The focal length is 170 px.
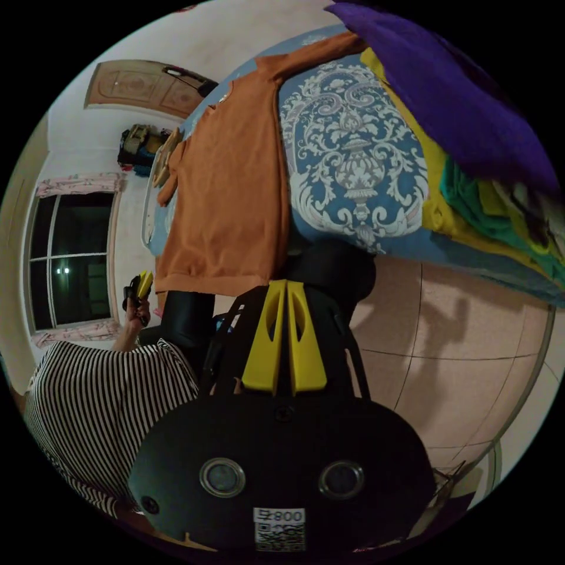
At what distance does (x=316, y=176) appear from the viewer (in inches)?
10.35

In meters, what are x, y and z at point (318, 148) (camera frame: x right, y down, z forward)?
(0.072, -0.272, 0.256)

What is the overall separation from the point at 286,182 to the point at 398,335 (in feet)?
2.843

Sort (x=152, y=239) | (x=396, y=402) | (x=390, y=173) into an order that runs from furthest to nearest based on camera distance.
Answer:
(x=152, y=239) > (x=396, y=402) > (x=390, y=173)

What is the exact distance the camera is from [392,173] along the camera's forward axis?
7.30 inches

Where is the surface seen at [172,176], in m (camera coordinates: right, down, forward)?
(-0.686, -0.687, 0.768)

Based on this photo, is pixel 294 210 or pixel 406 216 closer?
pixel 406 216

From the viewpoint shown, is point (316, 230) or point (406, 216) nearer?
point (406, 216)

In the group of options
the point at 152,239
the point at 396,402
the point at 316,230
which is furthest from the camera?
the point at 152,239

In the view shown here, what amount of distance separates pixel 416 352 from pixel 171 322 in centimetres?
111.3

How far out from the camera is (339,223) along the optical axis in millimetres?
254

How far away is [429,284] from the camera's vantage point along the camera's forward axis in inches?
24.32

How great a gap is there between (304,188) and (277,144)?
15.1cm

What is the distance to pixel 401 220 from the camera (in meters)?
0.197

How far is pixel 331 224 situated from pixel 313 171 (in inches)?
4.50

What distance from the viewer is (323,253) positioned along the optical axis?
266 millimetres

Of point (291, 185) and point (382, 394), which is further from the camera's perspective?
point (382, 394)

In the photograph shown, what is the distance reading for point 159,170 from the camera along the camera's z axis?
0.931m

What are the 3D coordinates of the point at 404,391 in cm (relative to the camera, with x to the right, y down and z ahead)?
(70.4, 60.2, 68.2)

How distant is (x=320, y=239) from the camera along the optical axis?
0.985 ft

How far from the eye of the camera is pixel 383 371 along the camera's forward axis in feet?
2.503

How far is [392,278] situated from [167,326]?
1.008m

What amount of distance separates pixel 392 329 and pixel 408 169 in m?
0.797
